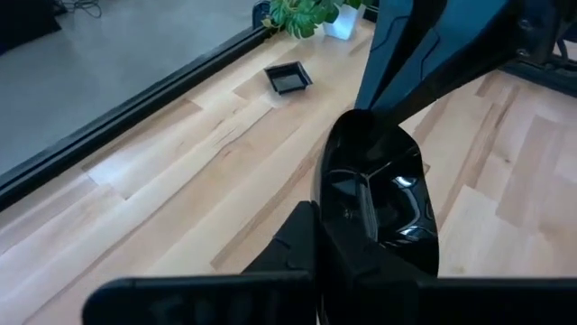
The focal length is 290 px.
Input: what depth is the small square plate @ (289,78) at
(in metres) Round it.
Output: About 0.47 m.
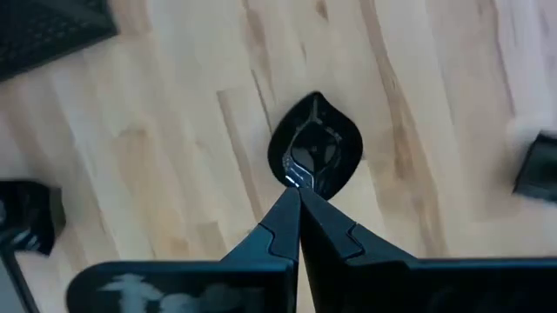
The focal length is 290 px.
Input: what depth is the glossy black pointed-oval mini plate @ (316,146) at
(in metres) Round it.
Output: About 0.27 m.
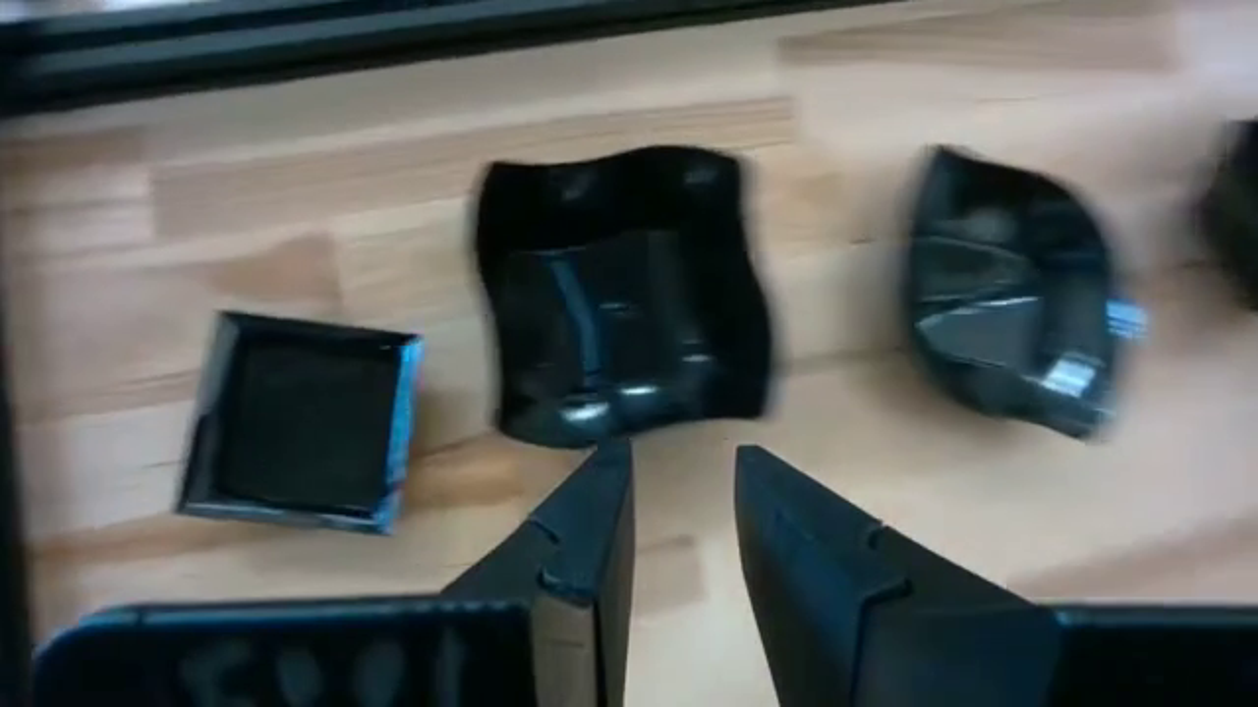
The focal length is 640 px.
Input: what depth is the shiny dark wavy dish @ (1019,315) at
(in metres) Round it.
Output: About 0.21 m.
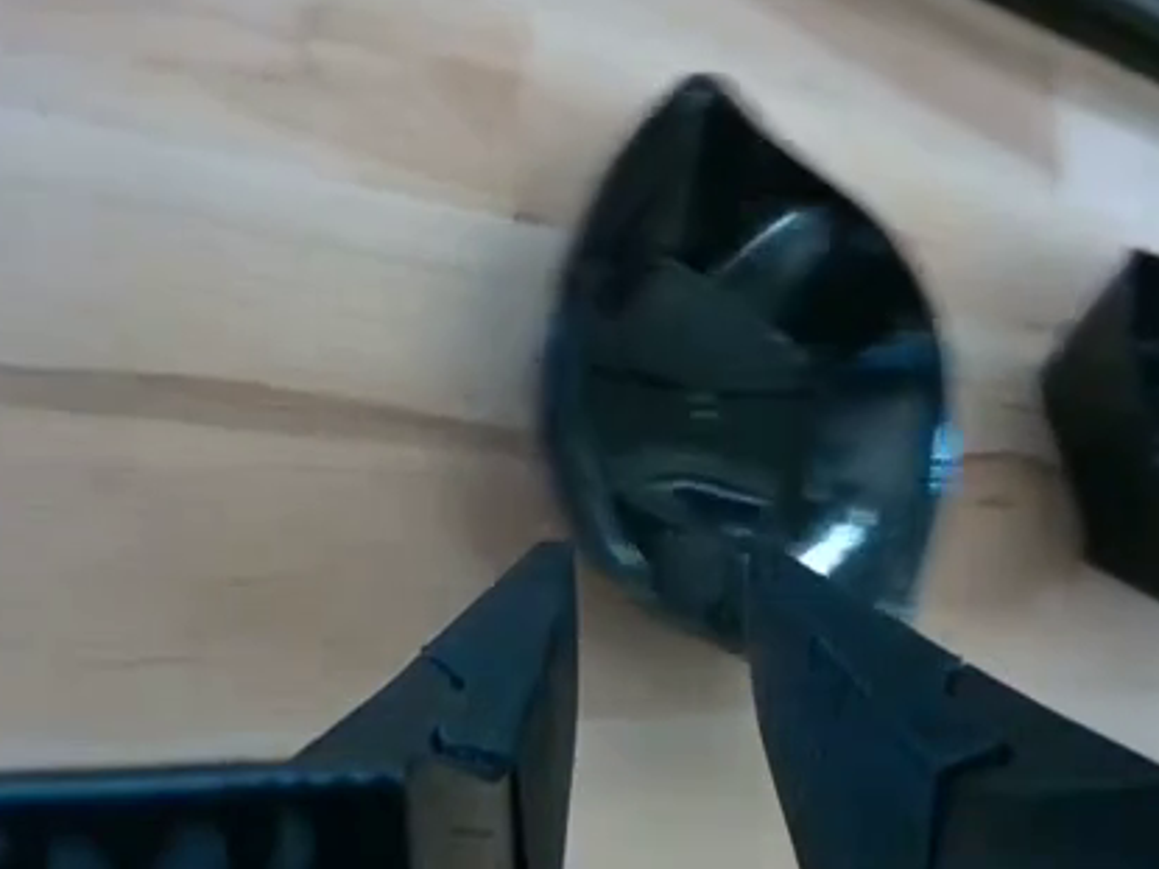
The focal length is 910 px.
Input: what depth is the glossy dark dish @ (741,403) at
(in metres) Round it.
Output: About 0.16 m.
